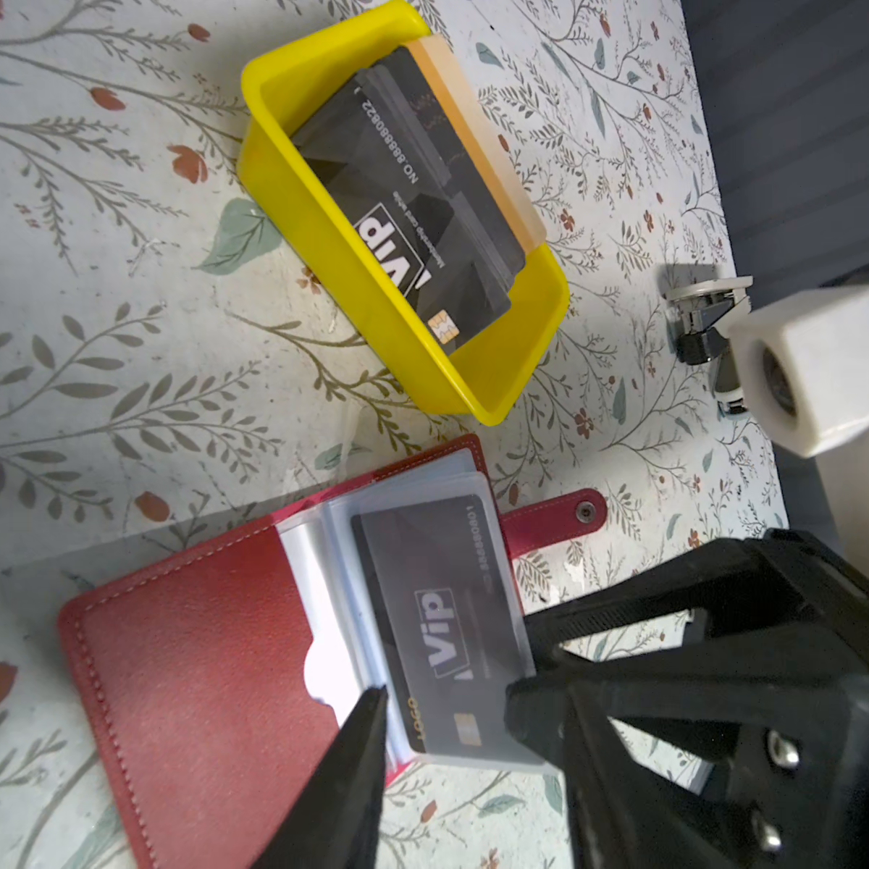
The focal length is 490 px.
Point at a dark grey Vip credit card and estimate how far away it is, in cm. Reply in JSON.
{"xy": [437, 589], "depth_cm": 14.2}
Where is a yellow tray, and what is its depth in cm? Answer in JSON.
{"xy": [437, 372], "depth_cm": 17.5}
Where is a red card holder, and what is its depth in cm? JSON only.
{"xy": [185, 644], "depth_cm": 13.8}
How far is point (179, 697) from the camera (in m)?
0.135
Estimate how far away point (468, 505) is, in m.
0.133
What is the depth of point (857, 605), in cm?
11.7
